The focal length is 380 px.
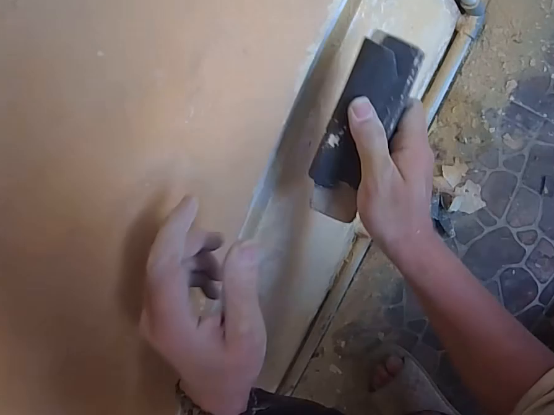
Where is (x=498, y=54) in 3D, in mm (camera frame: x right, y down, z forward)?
(310, -217, 441)

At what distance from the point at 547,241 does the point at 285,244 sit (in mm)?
358

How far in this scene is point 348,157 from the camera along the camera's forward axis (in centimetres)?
28.3

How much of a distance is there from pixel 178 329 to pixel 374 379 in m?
0.492

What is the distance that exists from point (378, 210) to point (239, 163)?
11.4 centimetres

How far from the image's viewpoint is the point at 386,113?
262mm

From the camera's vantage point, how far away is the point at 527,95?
0.425 metres

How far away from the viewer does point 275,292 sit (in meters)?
0.473

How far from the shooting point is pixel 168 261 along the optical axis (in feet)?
0.657

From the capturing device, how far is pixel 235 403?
23.6cm

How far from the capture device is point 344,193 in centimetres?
29.3

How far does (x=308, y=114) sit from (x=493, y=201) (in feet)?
1.046

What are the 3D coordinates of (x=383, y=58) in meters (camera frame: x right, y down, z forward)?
(0.073, -0.105, 0.246)

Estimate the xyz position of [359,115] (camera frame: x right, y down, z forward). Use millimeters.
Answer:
(57, -64, 254)

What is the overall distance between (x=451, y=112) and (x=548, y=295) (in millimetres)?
310

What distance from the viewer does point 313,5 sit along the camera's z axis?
25.1 centimetres

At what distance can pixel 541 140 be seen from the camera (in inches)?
16.58
